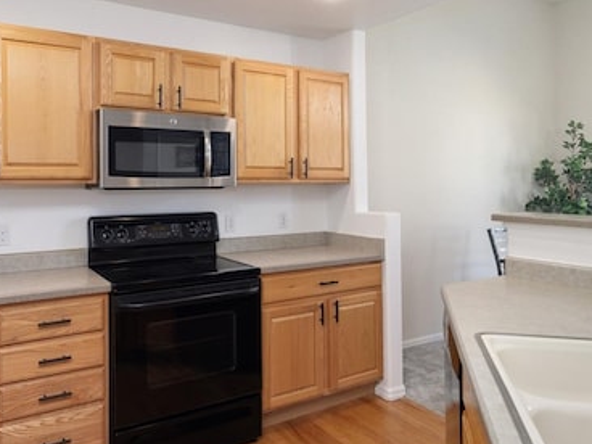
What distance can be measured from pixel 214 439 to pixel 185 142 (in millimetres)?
1558

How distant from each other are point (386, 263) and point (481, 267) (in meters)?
1.85

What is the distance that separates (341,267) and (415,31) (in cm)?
227

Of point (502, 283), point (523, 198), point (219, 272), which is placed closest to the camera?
point (502, 283)

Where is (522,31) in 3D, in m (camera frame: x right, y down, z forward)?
(2.24, -1.89, 5.03)

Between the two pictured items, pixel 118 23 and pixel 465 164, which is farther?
pixel 465 164

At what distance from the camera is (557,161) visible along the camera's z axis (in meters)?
5.27

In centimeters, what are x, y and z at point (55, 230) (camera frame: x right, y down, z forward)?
(-129, 5, 274)

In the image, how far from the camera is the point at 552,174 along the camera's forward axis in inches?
186

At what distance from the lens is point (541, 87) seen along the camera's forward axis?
5216 mm

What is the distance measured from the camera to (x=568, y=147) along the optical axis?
470 cm

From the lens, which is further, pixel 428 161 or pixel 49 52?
pixel 428 161

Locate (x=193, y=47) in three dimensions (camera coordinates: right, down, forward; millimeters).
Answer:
(-634, -1085, 3153)

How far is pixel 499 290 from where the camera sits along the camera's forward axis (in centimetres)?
206

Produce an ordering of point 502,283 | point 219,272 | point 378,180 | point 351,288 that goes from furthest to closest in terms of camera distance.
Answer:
point 378,180 → point 351,288 → point 219,272 → point 502,283

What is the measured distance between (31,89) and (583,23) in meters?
5.16

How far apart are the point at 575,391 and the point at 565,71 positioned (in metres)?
4.86

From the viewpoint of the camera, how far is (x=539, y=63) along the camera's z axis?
17.1 ft

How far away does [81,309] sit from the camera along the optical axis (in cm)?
225

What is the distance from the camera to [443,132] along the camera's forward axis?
14.4 feet

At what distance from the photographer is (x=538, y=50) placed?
519 cm

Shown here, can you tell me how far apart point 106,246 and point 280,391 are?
124cm

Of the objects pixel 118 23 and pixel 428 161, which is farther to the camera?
pixel 428 161
